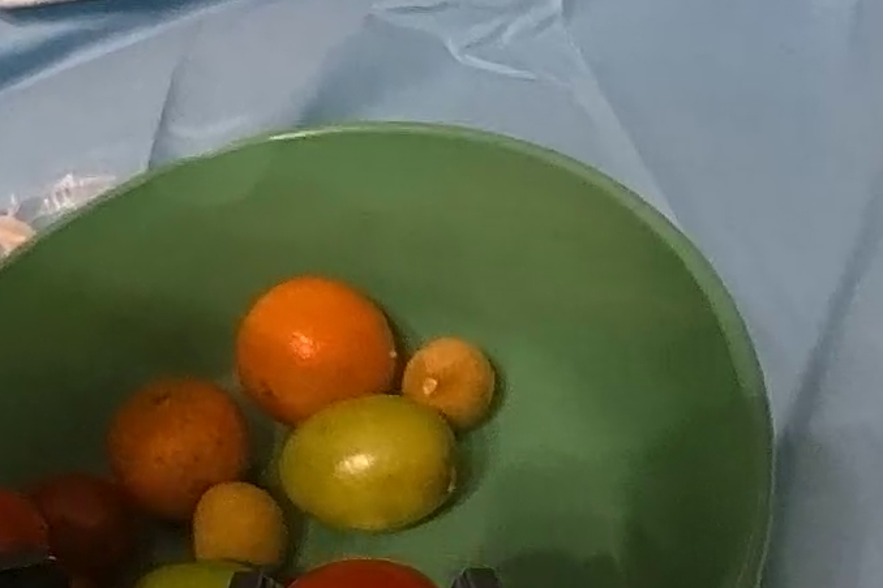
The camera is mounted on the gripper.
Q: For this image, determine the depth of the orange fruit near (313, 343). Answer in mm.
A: 220
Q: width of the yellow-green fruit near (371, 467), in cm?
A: 4.6
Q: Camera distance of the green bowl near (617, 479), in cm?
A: 19.5
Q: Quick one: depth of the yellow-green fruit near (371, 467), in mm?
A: 198
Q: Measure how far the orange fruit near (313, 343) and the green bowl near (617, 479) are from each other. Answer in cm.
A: 8.9
